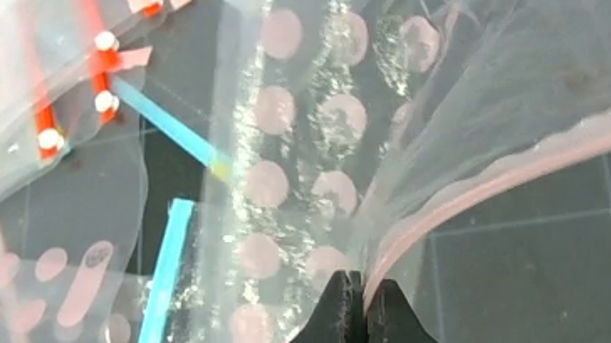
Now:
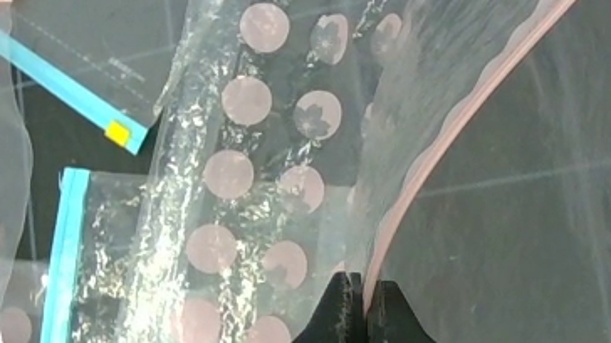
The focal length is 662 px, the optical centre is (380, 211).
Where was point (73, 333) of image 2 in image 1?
[165, 338]
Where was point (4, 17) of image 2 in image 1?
[138, 78]
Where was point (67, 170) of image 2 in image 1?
[176, 201]
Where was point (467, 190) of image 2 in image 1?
[513, 228]
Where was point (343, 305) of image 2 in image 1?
on the gripper
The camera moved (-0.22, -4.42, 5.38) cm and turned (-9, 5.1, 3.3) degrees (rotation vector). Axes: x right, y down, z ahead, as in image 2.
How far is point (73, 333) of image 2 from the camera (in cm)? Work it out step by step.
In image 1: (165, 338)
Lens distortion: small
Without the rotation = (165, 338) rotated by (9, -5.1, -3.3) degrees = (107, 249)
Disparity in y = 249 − 333 = -84 px
Pixels from centre = 249 − 211 = 38 px
Depth = (focal length × move down − pixels from centre × move ahead) / disparity = (662 × (-4.42) − 38 × 5.38) / (-84) = (-2926.04 − 204.44) / (-84) = -3130.48 / (-84) = 37.3 cm
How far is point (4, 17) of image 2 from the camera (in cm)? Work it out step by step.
In image 1: (138, 78)
Lens distortion: small
Without the rotation = (138, 78) rotated by (9, -5.1, -3.3) degrees = (45, -25)
Disparity in y = -25 − 17 = -42 px
Pixels from centre = -25 − 211 = -236 px
Depth = (focal length × move down − pixels from centre × move ahead) / disparity = (662 × (-4.42) − (-236) × 5.38) / (-42) = (-2926.04 − (-1269.68)) / (-42) = -1656.36 / (-42) = 39.4 cm
